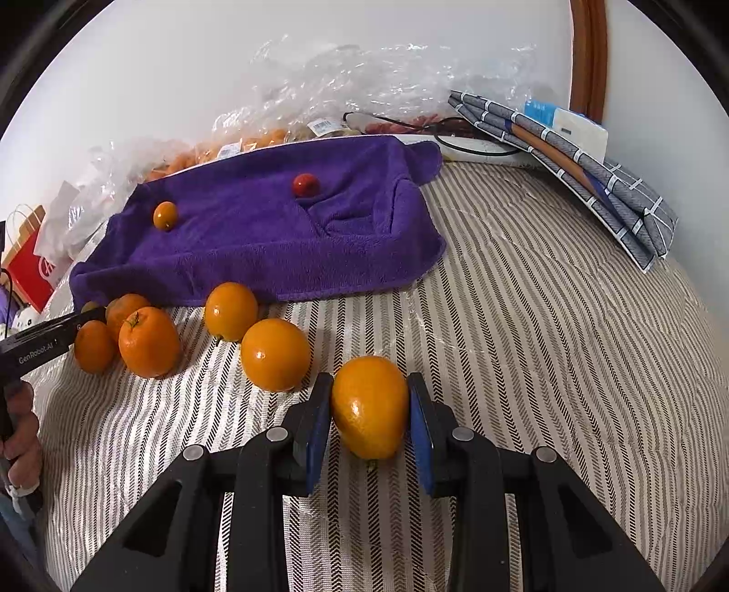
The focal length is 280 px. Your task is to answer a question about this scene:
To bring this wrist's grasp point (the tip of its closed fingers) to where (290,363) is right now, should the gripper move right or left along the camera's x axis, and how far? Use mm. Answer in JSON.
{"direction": "left", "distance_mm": 36}

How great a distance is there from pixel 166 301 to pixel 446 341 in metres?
0.192

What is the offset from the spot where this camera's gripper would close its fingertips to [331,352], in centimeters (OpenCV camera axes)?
(-2.1, -1.5, 1.2)

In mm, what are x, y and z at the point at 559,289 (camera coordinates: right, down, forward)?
(127, -14, 158)

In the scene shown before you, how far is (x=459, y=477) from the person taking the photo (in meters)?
0.062

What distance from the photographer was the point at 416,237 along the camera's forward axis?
0.499 feet

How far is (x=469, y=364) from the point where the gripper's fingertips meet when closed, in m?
0.049

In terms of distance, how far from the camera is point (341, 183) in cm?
24.4

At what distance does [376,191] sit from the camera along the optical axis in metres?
0.228

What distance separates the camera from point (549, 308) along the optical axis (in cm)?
14.9

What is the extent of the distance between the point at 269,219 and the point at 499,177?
25.4 cm

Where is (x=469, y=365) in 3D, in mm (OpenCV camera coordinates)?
(49, 27, 130)

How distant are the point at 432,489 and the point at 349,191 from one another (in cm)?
23.7

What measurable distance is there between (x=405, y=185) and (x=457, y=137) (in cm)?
18.7

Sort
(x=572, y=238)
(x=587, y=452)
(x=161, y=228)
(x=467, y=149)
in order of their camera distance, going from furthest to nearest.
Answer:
(x=467, y=149)
(x=161, y=228)
(x=572, y=238)
(x=587, y=452)

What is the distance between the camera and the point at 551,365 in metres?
0.125

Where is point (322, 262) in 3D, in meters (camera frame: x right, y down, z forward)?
(-0.025, -0.025, 0.146)

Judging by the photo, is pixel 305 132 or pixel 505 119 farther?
pixel 305 132

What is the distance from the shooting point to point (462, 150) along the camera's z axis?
10.41 inches

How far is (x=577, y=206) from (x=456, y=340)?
245mm

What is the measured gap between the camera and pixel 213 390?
0.423 ft

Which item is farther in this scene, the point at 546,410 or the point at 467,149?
the point at 467,149

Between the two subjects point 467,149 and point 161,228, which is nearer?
point 161,228

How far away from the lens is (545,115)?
253 mm

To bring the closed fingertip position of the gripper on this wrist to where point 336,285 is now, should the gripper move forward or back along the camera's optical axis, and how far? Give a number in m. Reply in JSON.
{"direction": "forward", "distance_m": 0.026}

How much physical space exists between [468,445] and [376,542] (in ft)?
0.194

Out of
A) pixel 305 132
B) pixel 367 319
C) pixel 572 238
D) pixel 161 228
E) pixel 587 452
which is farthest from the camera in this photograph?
pixel 305 132
